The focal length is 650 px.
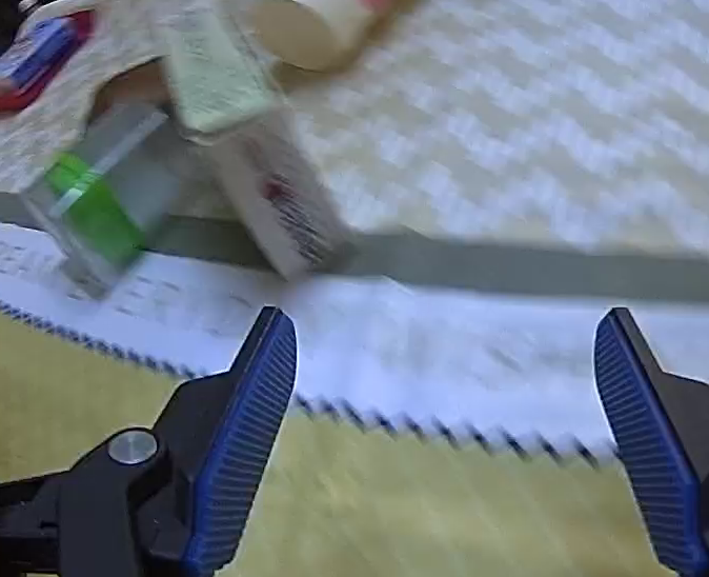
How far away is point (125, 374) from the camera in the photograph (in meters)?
0.245

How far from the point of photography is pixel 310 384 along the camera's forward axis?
214 millimetres

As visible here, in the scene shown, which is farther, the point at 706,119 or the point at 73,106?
the point at 73,106

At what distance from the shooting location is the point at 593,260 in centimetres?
20.4

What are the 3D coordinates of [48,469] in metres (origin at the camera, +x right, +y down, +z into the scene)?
(-0.120, 0.075, 0.228)

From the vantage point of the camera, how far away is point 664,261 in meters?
0.194

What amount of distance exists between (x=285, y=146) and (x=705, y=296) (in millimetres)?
145

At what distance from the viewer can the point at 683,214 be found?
0.201 metres

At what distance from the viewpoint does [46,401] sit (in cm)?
25.0

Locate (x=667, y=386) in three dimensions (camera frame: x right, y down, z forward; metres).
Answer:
(0.045, 0.016, 0.087)

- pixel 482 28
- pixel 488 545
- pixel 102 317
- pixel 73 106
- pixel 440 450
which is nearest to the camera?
pixel 488 545

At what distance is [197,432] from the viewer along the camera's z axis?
3.46 inches

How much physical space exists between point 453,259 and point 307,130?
11.7cm

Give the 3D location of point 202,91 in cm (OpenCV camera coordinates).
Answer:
(-5.5, -6.7, 21.5)

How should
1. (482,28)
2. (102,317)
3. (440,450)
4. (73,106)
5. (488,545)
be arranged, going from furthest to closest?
1. (73,106)
2. (482,28)
3. (102,317)
4. (440,450)
5. (488,545)

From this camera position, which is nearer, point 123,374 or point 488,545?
point 488,545

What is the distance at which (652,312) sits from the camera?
185 mm

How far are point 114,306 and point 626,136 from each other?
226 mm

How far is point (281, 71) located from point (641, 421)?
1.007 ft

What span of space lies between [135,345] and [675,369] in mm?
198

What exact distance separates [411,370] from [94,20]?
1.513 ft

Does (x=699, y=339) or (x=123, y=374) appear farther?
(x=123, y=374)

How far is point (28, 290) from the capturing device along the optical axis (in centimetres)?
30.5
